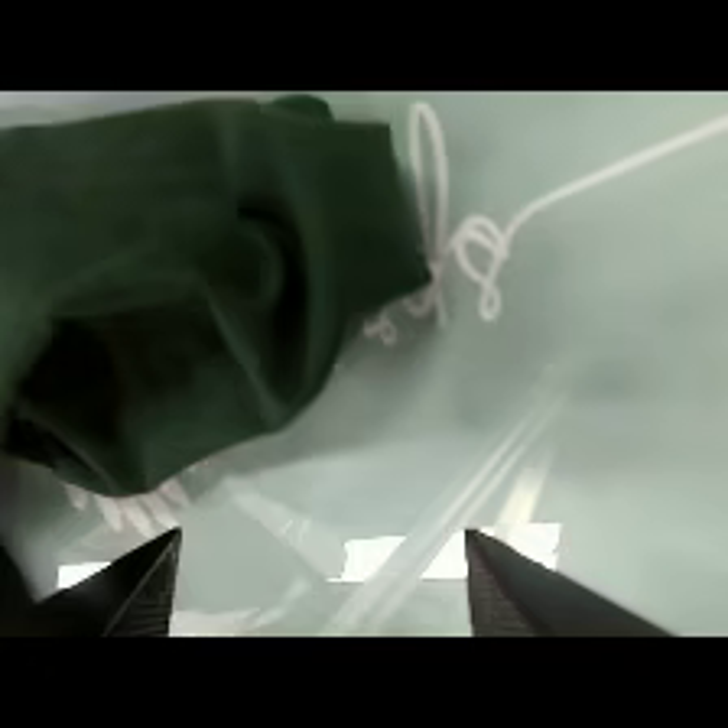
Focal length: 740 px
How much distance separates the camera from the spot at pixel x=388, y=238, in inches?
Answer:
6.9 in.
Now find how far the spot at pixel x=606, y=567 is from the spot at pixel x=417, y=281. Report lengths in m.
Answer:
0.085 m.
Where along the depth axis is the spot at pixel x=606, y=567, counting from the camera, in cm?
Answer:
18.5 cm.
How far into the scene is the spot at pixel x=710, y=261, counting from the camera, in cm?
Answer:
14.1 cm.
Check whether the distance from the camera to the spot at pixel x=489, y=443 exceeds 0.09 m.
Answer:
Yes.
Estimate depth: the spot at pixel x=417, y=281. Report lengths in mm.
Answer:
176 mm.
